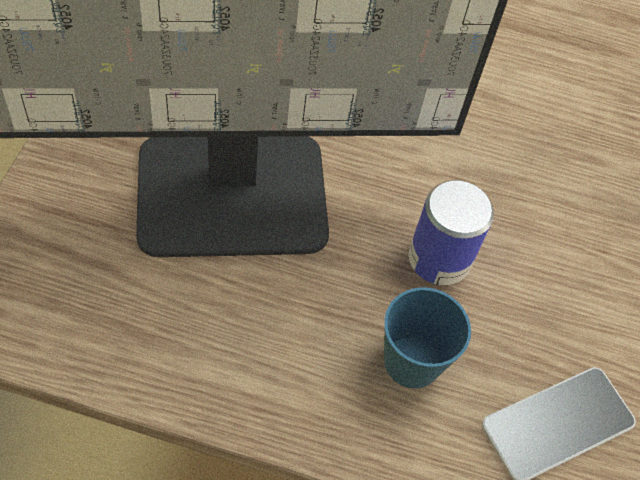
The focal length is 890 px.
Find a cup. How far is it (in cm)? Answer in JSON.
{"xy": [423, 336], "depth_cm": 96.3}
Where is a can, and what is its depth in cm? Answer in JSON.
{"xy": [450, 232], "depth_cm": 92.0}
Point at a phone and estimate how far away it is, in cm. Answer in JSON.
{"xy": [557, 424], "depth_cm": 92.5}
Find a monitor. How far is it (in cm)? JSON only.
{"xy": [238, 99], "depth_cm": 90.0}
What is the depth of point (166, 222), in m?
1.010
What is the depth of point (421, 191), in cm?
107.9
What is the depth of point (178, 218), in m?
1.015
